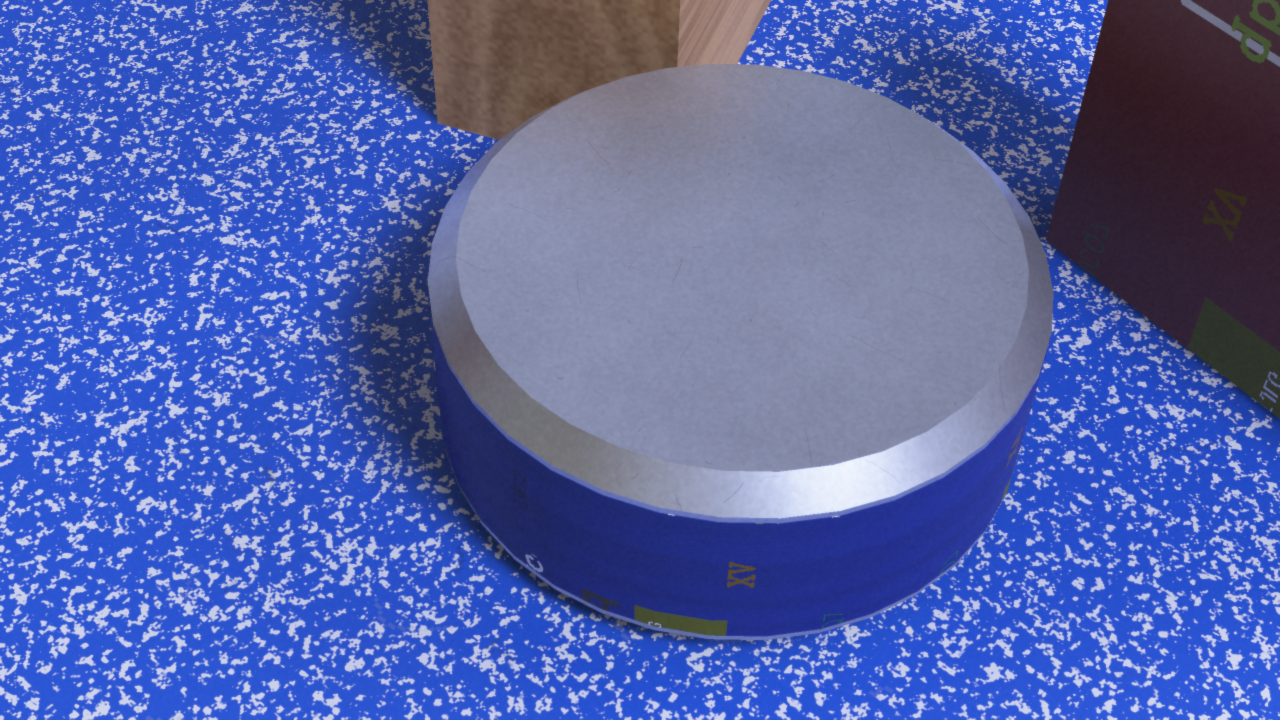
Where along the depth axis is the can, counting from the camera? Roughly is fine. Tell me briefly. Somewhere near 23 centimeters.
Can I get the width of the can? Roughly is fine. Tell me briefly. Around 8 centimeters, I'd say.
